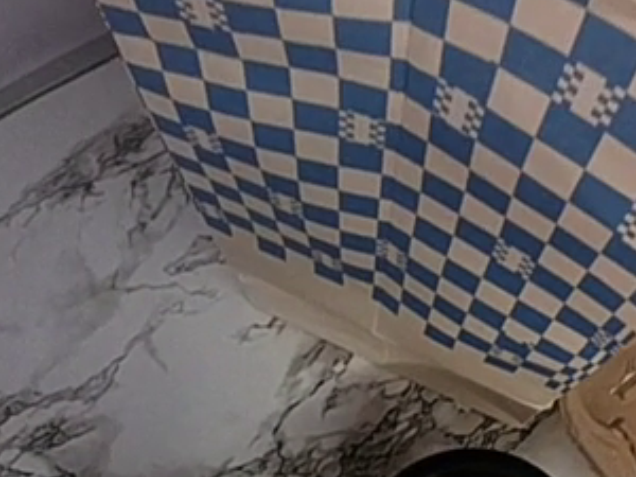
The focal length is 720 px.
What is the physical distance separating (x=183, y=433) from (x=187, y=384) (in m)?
0.025

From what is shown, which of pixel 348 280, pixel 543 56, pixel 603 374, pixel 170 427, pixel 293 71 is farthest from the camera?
pixel 170 427

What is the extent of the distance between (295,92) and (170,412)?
0.236 metres

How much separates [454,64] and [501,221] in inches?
1.92

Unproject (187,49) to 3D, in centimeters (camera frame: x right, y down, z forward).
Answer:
(-3.2, -4.5, 16.6)

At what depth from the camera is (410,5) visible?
129mm

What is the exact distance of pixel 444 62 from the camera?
137 millimetres

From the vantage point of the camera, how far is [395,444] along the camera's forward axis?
33.7 cm

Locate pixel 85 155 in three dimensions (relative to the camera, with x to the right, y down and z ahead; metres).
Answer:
(-0.143, -0.051, 0.424)

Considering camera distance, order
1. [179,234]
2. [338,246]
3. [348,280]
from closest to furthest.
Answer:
1. [338,246]
2. [348,280]
3. [179,234]

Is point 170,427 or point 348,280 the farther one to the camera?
point 170,427

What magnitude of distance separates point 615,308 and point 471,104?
6.5 cm

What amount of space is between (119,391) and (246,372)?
0.230ft

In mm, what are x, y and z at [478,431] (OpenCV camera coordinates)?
(77, 94, 334)

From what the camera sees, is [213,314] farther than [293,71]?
Yes

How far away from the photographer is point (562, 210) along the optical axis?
14.7cm

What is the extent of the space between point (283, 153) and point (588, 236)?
0.278ft

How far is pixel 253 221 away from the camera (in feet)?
0.817

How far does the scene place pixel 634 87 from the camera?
0.109m

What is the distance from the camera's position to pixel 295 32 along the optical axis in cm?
14.6

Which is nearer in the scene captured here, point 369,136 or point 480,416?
point 369,136

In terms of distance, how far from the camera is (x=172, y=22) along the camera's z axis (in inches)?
6.17

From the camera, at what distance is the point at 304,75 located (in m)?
0.160
